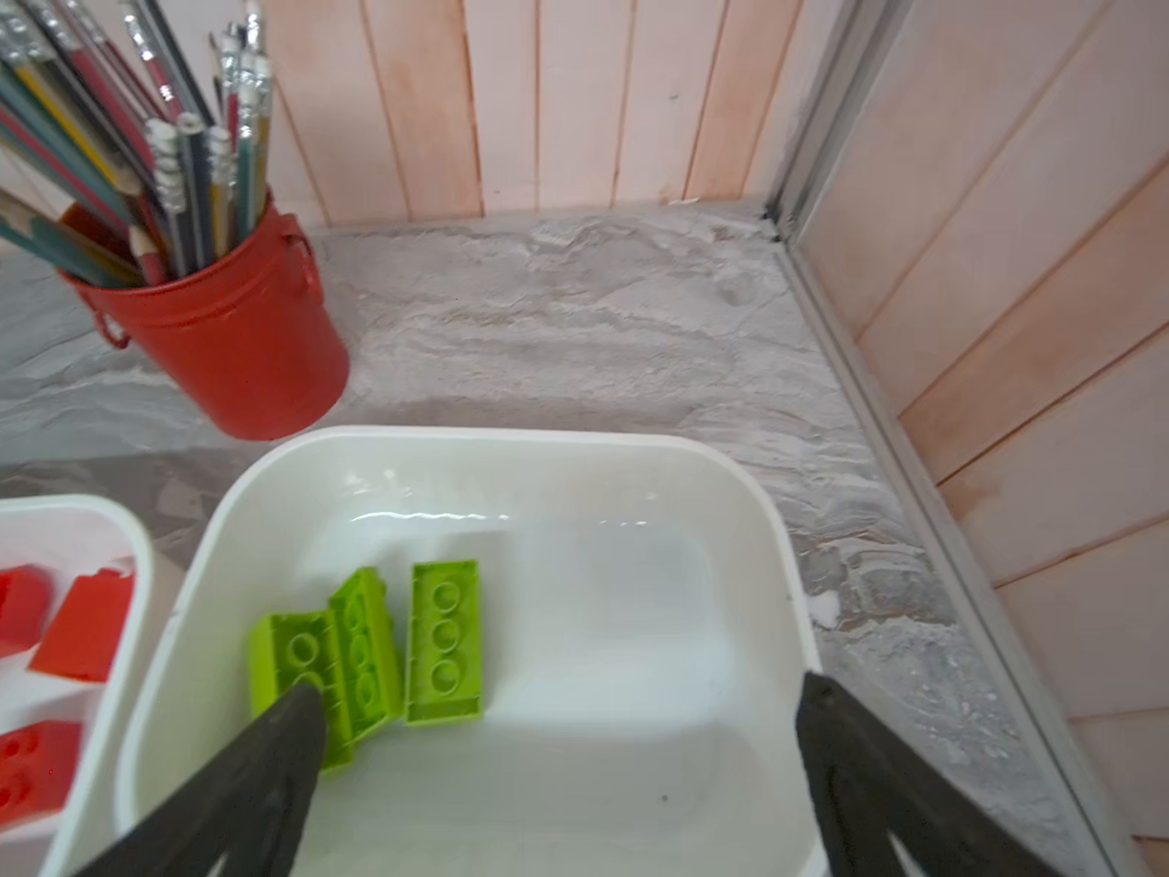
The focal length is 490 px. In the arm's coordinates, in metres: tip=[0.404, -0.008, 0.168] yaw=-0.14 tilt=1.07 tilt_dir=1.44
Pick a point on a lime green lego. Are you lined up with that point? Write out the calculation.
Lime green lego: pixel (443, 625)
Going straight down, the gripper lands at: (565, 762)
Gap right in the image: about -0.055 m
Gap up in the image: about 0.047 m
Image right, in the arm's axes = (cos(yaw), sin(yaw)) = (cos(-0.14), sin(-0.14)) = (0.990, -0.140)
Image up, in the arm's axes = (-sin(yaw), cos(yaw)) = (0.140, 0.990)
Move = gap right * image right + gap up * image up = -0.055 * (0.990, -0.140) + 0.047 * (0.140, 0.990) = (-0.048, 0.054) m
Goal = tip + move = (0.404, -0.008) + (-0.048, 0.054) = (0.356, 0.046) m
Length of the move = sqrt((-0.048)^2 + 0.054^2) = 0.072 m
Lined up (within 0.02 m)? 0.072 >= 0.02, so no
